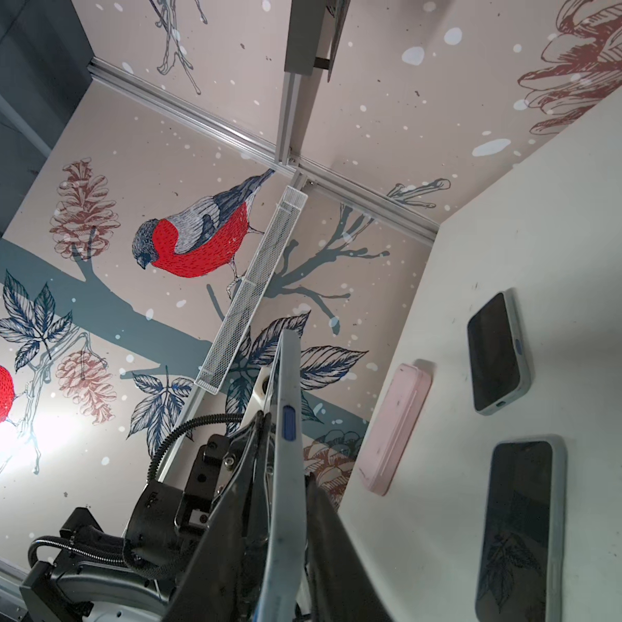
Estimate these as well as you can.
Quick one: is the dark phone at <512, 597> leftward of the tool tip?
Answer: No
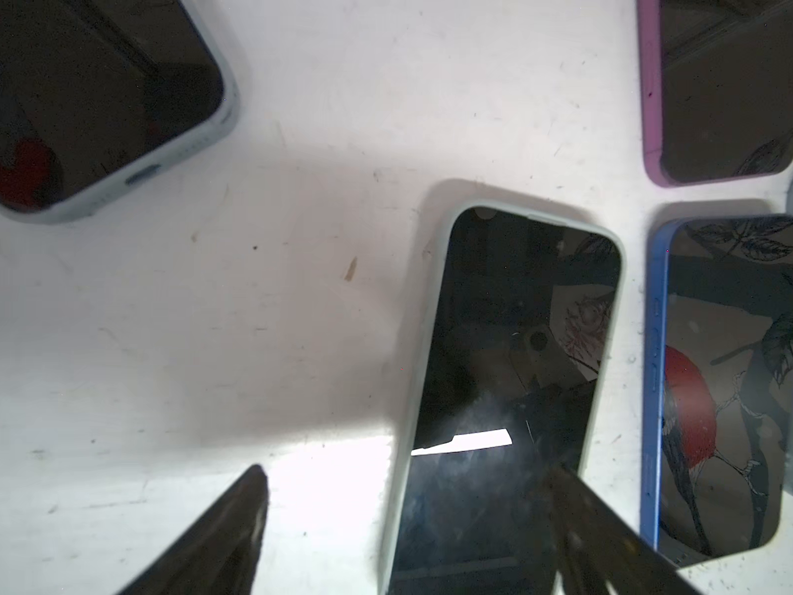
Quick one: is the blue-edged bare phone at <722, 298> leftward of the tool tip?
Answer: No
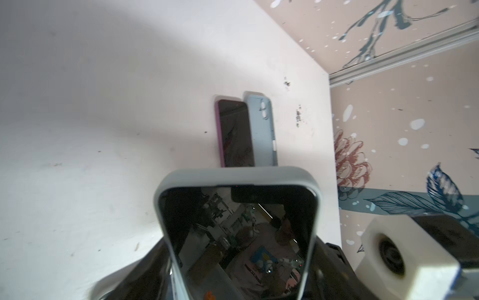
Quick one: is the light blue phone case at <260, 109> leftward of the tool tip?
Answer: No
